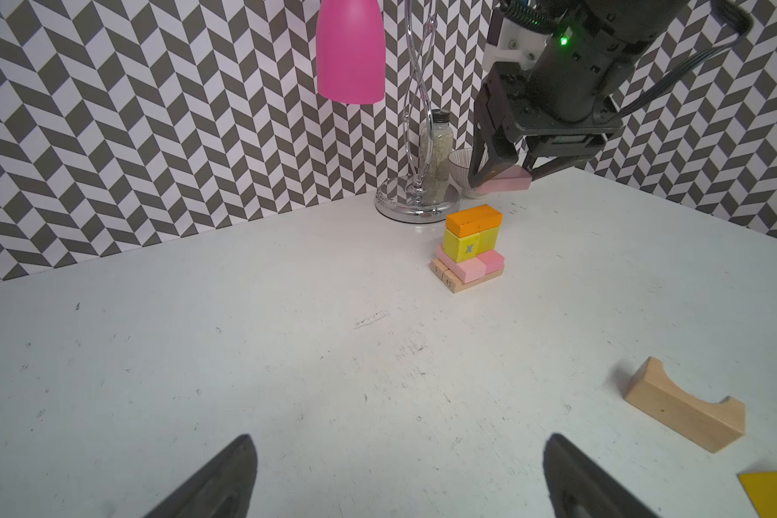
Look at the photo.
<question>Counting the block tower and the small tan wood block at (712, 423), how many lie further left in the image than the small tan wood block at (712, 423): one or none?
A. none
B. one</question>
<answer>B. one</answer>
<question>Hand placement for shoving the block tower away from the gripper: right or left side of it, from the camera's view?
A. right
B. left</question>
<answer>B. left</answer>
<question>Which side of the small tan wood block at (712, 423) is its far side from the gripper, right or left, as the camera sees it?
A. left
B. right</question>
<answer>B. right</answer>
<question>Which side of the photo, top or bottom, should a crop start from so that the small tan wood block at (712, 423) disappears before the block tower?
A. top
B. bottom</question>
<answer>B. bottom</answer>
